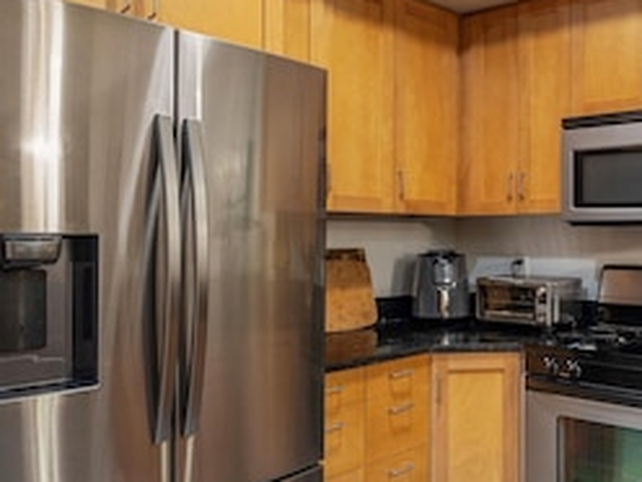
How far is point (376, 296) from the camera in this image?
329cm

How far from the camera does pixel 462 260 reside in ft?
10.6

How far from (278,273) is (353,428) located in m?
0.81

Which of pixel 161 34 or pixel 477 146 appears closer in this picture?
pixel 161 34

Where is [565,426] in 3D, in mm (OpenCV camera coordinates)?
(886, 673, 2502)

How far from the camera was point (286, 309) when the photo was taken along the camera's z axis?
6.44 feet

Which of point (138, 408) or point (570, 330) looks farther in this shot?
point (570, 330)

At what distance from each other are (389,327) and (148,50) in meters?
1.80

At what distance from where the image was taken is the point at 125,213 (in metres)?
1.69

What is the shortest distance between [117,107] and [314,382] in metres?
0.86

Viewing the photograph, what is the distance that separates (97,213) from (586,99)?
6.18 feet

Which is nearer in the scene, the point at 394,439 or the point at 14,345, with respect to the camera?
the point at 14,345

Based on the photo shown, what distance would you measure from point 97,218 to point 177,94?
33cm

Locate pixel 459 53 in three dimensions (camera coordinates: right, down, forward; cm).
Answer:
(64, -85, 322)

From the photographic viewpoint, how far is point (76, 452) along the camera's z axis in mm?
1638

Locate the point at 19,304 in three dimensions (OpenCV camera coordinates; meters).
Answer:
(-0.56, 0.12, 1.62)

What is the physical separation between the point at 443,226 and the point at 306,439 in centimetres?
176

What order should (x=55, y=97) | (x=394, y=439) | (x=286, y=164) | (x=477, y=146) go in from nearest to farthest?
(x=55, y=97), (x=286, y=164), (x=394, y=439), (x=477, y=146)

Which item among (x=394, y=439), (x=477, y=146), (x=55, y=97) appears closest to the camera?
(x=55, y=97)

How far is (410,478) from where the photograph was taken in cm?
267

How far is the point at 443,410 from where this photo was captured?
272 centimetres

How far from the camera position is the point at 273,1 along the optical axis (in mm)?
2239

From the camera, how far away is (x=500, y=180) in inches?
119
